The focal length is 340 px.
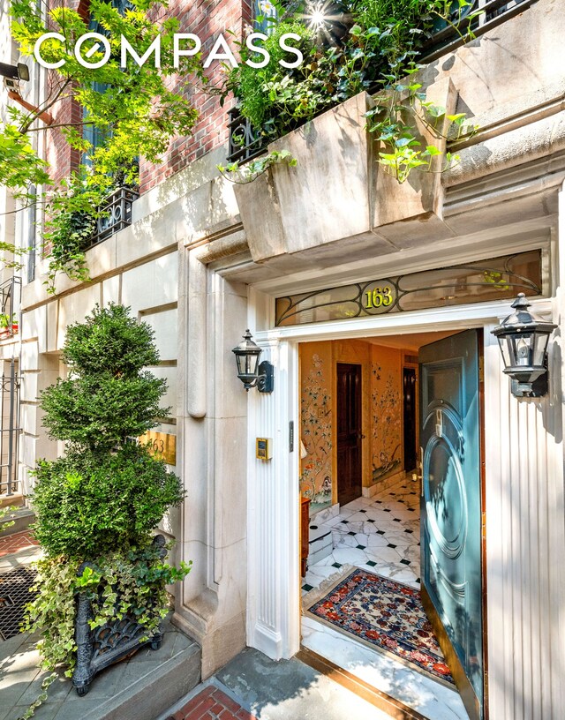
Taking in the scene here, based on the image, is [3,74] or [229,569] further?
[3,74]

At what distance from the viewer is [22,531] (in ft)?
16.2

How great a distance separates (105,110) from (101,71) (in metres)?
0.31

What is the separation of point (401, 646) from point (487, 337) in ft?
9.41

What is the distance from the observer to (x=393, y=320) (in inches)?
91.2

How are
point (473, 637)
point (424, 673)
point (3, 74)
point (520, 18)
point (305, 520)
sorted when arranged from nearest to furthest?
point (520, 18) → point (473, 637) → point (424, 673) → point (305, 520) → point (3, 74)

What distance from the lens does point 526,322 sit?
1.53 meters

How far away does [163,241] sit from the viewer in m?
3.22

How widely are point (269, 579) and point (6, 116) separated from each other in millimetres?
10597

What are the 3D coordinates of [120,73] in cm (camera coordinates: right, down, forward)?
(-134, -236, 283)

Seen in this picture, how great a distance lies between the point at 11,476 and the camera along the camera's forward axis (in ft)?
20.2

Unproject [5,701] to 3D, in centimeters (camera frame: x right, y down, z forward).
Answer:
(-177, 218, 219)

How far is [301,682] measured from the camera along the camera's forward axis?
104 inches

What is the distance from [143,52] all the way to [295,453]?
12.1 feet

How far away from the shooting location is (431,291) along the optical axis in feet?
7.17

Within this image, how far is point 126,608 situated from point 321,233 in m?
2.77

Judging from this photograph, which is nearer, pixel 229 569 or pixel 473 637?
pixel 473 637

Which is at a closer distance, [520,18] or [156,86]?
[520,18]

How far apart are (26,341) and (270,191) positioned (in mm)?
6260

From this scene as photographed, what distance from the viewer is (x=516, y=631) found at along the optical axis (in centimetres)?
176

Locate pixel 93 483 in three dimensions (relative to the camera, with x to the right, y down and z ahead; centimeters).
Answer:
(-127, 83, 230)

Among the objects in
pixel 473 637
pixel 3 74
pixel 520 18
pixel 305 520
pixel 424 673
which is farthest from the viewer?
pixel 3 74

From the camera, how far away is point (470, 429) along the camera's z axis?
229cm
